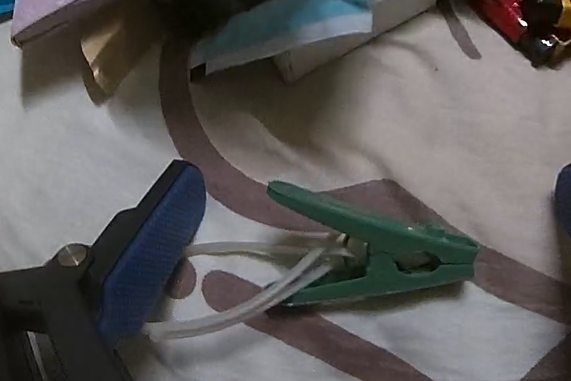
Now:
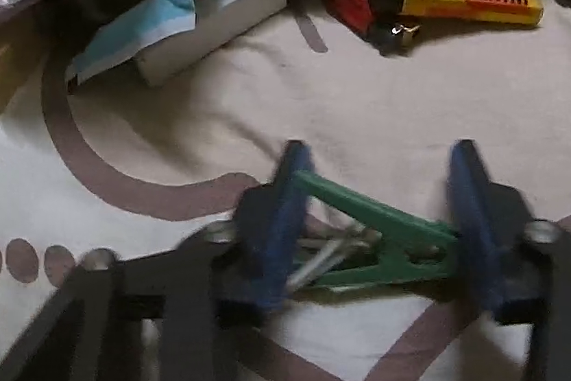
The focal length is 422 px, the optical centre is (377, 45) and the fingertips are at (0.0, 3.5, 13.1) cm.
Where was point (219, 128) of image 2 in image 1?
[365, 133]
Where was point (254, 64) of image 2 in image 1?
[404, 66]
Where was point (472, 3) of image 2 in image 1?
out of view
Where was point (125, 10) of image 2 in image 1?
out of view
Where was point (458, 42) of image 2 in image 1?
out of view
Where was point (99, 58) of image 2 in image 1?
[237, 48]
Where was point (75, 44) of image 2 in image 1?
[199, 29]
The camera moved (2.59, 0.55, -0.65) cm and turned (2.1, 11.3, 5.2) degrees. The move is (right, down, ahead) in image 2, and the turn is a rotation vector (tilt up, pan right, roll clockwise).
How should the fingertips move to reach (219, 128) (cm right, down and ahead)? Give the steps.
Match in image 1: (365, 133)
Lens distortion: too large to triangulate
Depth ≈ 12.5 cm
Right of the camera ≈ -5.0 cm
Down from the camera ≈ 2.6 cm
Offset = (right, down, depth) - fingertips = (-5.0, 2.6, 12.5) - (0.0, 3.5, 13.1) = (-5.0, -0.9, -0.6) cm
Would the fingertips close on that exact spot? maybe
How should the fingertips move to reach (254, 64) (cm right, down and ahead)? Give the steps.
Match in image 1: (404, 66)
Lens distortion: small
With the camera's turn undone = (404, 66) rotated by (-2.1, -11.3, -5.2) degrees = (323, 83)
Shift in x = 323 - 254 = 69 px
Pixels from centre = 323 - 377 = -54 px
Depth = (focal length · move right - pixels from centre · move ahead) / shift = (422 · 2.59 - (-54) · (-0.65)) / 69 = (1092.98 - 35.1) / 69 = 1057.88 / 69 = 15.3 cm
Right of the camera = (x - centre x) · depth / focal length = (254 - 377) · 15.3 / 422 = -4.5 cm
Down from the camera = (y - centre y) · depth / focal length = (64 - 45) · 15.3 / 422 = 0.7 cm
Offset = (right, down, depth) - fingertips = (-4.5, 0.7, 15.3) - (0.0, 3.5, 13.1) = (-4.5, -2.8, 2.2) cm
Would the fingertips close on that exact spot? no
